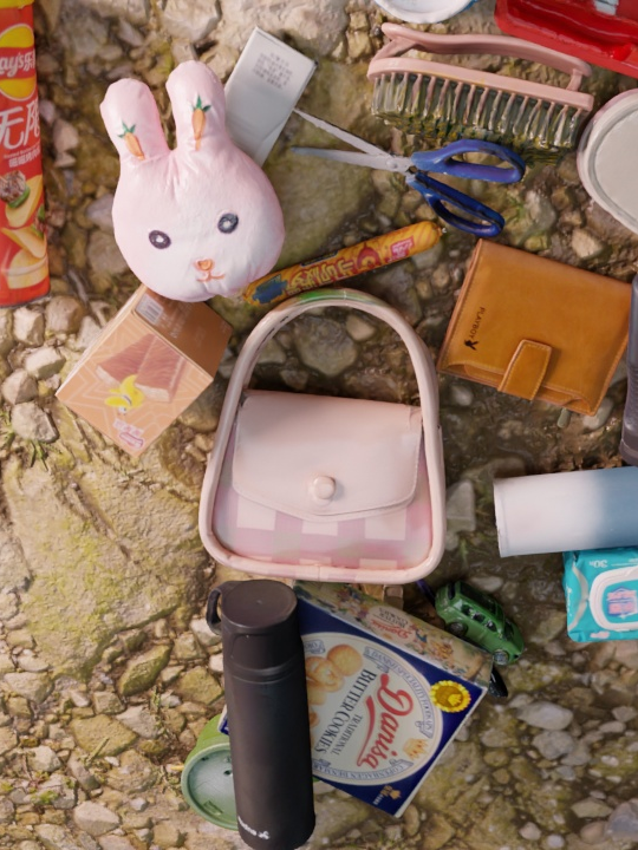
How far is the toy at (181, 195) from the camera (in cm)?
74.0
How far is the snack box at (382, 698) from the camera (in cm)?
91.9
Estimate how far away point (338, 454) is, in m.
0.792
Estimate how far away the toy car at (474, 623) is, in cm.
93.2
